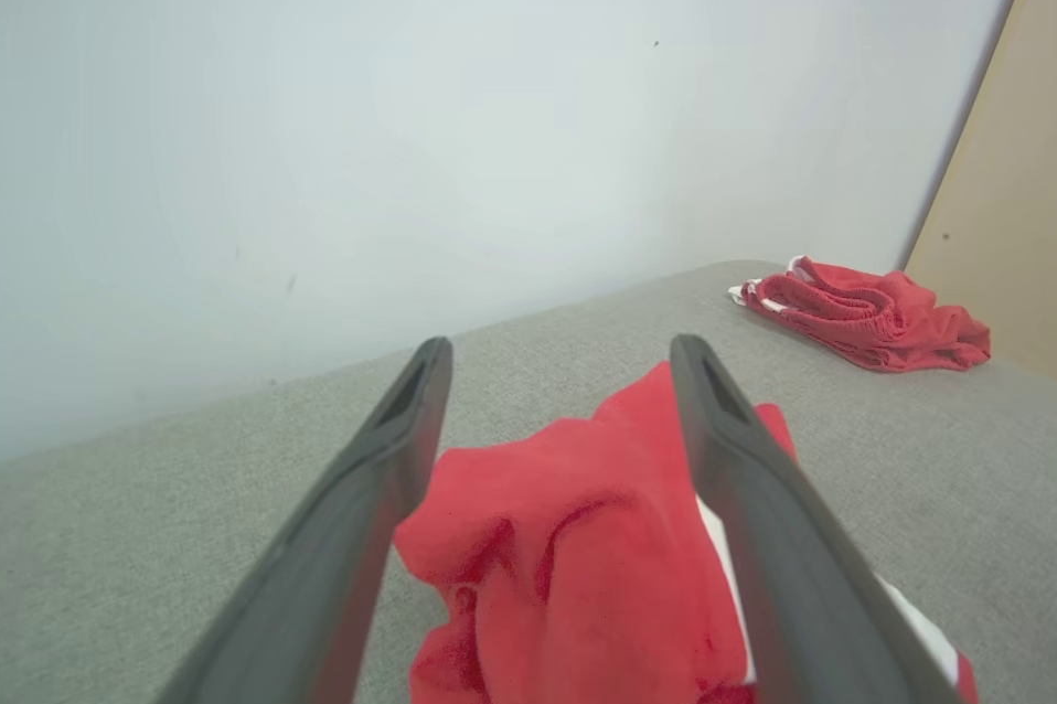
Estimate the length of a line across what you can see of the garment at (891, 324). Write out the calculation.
Actual size ≈ 17.4 cm
Edges: (786, 271), (972, 365)
Apparent size = √((972 − 786)² + (365 − 271)²) = 208 px
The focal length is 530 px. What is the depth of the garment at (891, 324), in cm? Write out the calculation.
Distance from the camera = focal length × actual size ÷ apparent size = 530 × 17.4 ÷ 208 = 44.3 cm
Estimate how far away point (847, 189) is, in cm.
94.5
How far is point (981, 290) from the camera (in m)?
1.06
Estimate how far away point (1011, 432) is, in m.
0.38
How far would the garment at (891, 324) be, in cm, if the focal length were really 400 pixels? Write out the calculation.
Distance from the camera = focal length × actual size ÷ apparent size = 400 × 17.4 ÷ 208 = 33.5 cm
